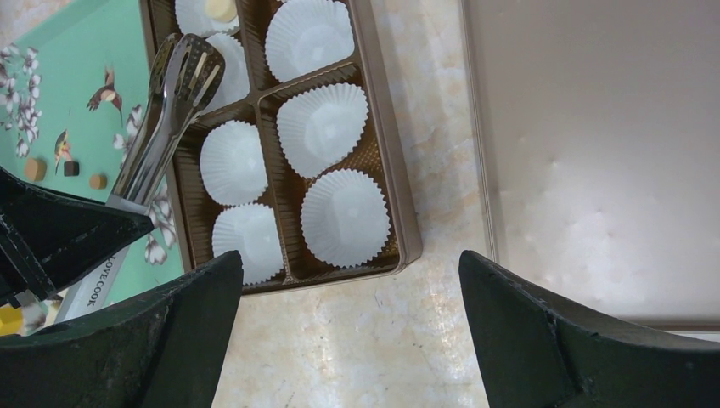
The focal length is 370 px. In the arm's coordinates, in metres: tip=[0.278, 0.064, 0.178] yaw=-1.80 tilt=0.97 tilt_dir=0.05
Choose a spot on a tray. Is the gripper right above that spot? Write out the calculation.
Tray: pixel (388, 163)
Going straight down, the gripper lands at: (428, 240)
Gap right in the image ~ -0.018 m
Gap up in the image ~ 0.056 m
Image right, in the arm's axes = (cos(yaw), sin(yaw)) = (cos(-1.80), sin(-1.80)) = (-0.227, -0.974)
Image up, in the arm's axes = (-sin(yaw), cos(yaw)) = (0.974, -0.227)
Move = gap right * image right + gap up * image up = -0.018 * (-0.227, -0.974) + 0.056 * (0.974, -0.227) = (0.059, 0.005) m
Goal = tip + move = (0.278, 0.064) + (0.059, 0.005) = (0.337, 0.069) m
Distance to move = sqrt(0.059**2 + 0.005**2) = 0.059 m
Lined up (within 0.02 m)? 0.059 >= 0.02, so no
